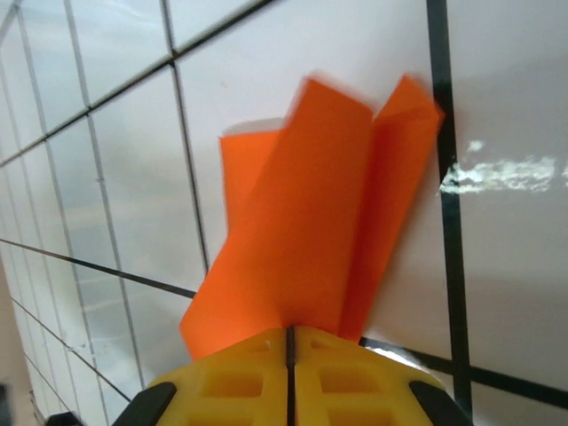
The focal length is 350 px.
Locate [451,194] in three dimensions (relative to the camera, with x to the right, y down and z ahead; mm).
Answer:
(36, -5, 76)

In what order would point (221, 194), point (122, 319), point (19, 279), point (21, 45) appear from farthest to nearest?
point (19, 279)
point (21, 45)
point (122, 319)
point (221, 194)

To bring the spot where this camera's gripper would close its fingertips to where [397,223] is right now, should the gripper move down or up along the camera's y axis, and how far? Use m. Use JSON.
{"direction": "up", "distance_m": 0.033}

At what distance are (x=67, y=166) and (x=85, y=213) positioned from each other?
40mm

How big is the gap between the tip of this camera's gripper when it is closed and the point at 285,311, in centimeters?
0.9

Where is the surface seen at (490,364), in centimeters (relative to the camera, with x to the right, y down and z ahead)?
(4.6, 3.3, 7.7)

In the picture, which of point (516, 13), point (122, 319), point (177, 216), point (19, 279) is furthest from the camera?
point (19, 279)

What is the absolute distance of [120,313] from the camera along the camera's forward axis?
23.3 centimetres

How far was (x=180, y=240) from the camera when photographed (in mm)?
159

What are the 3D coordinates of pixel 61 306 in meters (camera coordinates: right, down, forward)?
(-0.220, 0.089, 0.343)

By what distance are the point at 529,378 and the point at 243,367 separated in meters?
0.059

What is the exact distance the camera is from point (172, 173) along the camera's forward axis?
6.02 inches

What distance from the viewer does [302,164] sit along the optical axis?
3.32 inches

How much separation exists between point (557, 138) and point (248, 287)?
0.257 ft

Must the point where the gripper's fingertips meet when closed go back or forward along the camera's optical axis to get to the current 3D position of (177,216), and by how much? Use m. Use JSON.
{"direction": "forward", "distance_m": 0.065}

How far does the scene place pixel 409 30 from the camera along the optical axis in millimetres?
75

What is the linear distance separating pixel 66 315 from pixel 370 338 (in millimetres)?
344

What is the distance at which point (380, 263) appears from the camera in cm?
8.8

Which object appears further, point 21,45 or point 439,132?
point 21,45

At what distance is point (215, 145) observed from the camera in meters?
0.129

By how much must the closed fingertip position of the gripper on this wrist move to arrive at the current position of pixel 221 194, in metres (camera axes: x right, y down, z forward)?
(-0.025, -0.043, 0.039)

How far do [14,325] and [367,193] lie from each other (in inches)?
29.44

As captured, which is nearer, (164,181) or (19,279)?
(164,181)

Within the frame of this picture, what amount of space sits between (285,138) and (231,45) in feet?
0.163

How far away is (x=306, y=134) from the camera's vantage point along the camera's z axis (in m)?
0.082

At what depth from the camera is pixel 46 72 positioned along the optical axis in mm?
243
